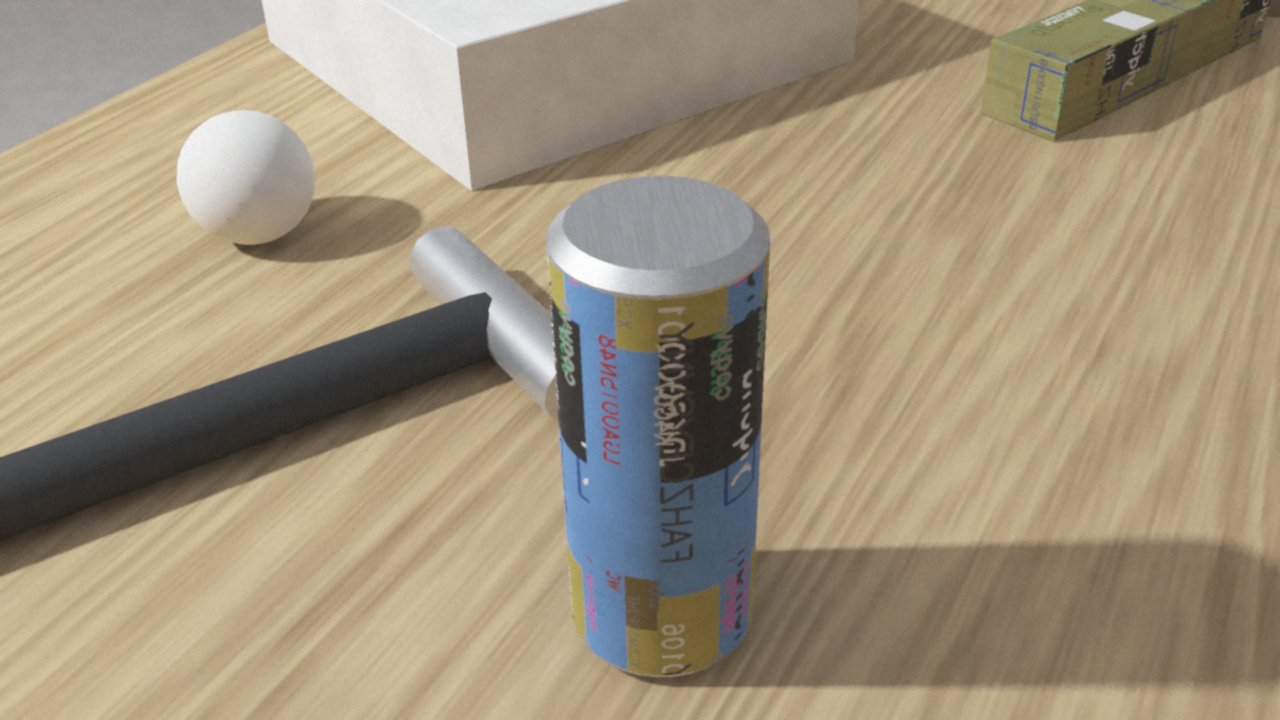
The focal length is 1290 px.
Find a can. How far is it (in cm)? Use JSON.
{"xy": [660, 416], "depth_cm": 30.4}
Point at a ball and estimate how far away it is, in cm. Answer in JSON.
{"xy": [246, 177], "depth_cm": 52.6}
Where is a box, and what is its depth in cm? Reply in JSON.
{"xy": [1108, 57], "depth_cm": 62.7}
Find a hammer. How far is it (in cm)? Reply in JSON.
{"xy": [295, 389], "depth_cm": 44.1}
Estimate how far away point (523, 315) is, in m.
0.47
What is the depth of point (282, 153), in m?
0.53
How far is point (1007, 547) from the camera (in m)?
0.40
